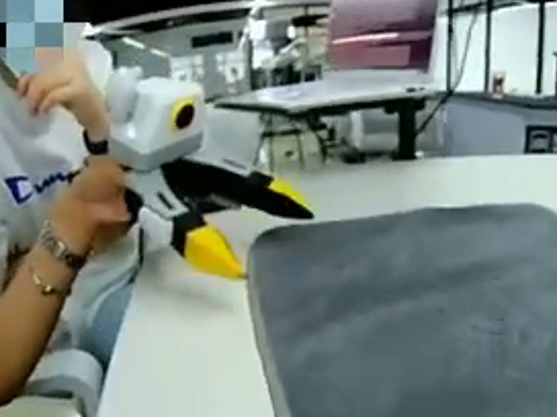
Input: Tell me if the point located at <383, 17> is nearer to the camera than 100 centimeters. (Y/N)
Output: Y
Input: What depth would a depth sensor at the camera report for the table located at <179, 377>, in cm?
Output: about 24.0 centimeters
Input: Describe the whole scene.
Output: A person wearing a white top and bracelets sits at a white table, with a white and black gripper device with yellow tips beside them. A large, flat dark grey object with rounded corners lies on the table. Behind them is a bright indoor workspace with more desks and equipment.
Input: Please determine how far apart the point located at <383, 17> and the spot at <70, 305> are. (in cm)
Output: about 69.8 centimeters
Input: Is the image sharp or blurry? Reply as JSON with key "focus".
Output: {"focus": "blurry"}
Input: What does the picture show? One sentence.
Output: A person in a white top sits at a white table holding a gripper device with yellow-tipped jaws, next to a flat dark grey object.
